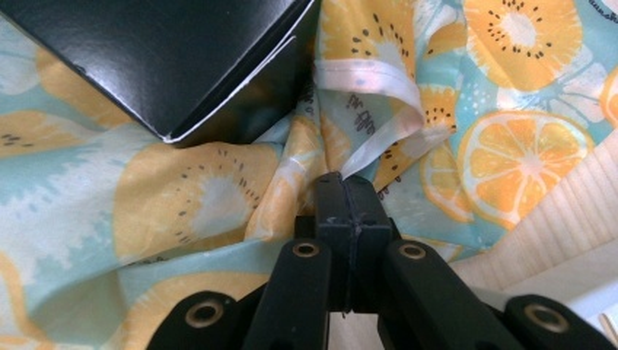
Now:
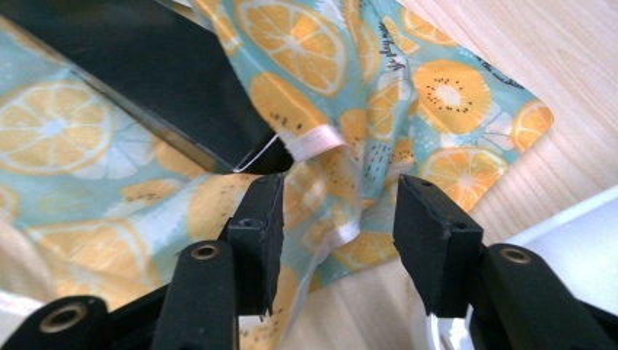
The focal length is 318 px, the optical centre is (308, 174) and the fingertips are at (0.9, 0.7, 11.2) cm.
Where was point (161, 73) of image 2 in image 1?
out of view
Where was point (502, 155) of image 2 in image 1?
[587, 129]
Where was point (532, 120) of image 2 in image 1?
out of view
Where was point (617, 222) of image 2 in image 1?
out of view
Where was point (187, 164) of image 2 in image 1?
[101, 102]
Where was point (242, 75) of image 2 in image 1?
out of view
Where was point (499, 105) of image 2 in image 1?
[591, 52]
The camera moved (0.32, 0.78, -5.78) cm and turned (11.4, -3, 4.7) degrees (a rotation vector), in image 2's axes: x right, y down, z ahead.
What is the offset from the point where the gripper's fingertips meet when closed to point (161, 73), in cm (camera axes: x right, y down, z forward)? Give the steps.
In image 1: out of view, so can't triangulate
Depth by eye: about 13.6 cm
Right of the camera = (x - centre x) * depth / focal length = (161 - 308) * 13.6 / 318 = -6.3 cm
Down from the camera = (y - centre y) * depth / focal length = (73 - 174) * 13.6 / 318 = -4.3 cm
From the fingertips = (right, down, depth) - fingertips = (-6.3, -4.3, 13.6) - (0.9, 0.7, 11.2) = (-7.2, -5.0, 2.4) cm
Between the fingers? no
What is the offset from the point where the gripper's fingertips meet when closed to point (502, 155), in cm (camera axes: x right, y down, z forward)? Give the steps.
In image 1: (587, 129)
Lens distortion: small
Corrected for the turn = (587, 129) rotated by (-11.4, 3, -4.7) degrees = (611, 168)
Parallax in x = 611 - 502 = 109 px
Pixels from centre = 611 - 308 = 303 px
Depth = (focal length * move right - pixels from centre * move ahead) / parallax = (318 * 0.32 - 303 * (-5.78)) / 109 = (101.76 - (-1751.34)) / 109 = 1853.1 / 109 = 17.0 cm
Right of the camera = (x - centre x) * depth / focal length = (502 - 308) * 17.0 / 318 = 10.4 cm
Down from the camera = (y - centre y) * depth / focal length = (155 - 174) * 17.0 / 318 = -1.0 cm
From the fingertips = (right, down, depth) - fingertips = (10.4, -1.0, 17.0) - (0.9, 0.7, 11.2) = (9.5, -1.7, 5.8) cm
Between the fingers? no
